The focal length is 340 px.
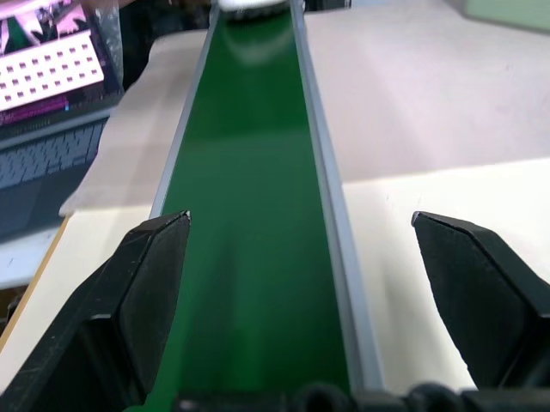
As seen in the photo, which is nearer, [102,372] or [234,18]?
[102,372]

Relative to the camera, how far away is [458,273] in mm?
81

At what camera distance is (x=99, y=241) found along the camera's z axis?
0.267 meters

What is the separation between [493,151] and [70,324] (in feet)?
0.932

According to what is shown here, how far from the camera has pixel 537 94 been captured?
29.1 cm

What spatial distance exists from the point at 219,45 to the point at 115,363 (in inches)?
12.00

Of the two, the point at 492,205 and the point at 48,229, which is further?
the point at 48,229

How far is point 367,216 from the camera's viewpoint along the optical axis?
21.9 centimetres

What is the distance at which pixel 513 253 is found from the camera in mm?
71

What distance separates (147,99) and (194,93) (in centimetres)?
21.4

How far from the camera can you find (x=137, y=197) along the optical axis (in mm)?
296

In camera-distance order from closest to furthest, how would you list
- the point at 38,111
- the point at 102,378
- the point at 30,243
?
the point at 102,378 → the point at 30,243 → the point at 38,111

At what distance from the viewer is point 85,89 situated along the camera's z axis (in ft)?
1.859

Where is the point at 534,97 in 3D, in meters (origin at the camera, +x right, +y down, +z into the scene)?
(0.226, -0.095, 0.289)

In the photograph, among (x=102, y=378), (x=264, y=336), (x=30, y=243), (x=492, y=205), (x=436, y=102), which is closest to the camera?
(x=102, y=378)

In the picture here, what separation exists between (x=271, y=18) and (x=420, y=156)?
20.7 cm

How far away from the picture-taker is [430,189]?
0.229m

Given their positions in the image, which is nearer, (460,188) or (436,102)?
(460,188)

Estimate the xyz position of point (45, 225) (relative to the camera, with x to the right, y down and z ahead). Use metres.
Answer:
(-0.293, 0.024, 0.431)

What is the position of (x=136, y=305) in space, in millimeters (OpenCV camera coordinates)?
(-27, 19, 65)

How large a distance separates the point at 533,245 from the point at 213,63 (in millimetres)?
257

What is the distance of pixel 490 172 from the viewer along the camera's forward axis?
23.2cm

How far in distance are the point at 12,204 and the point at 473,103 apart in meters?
0.574
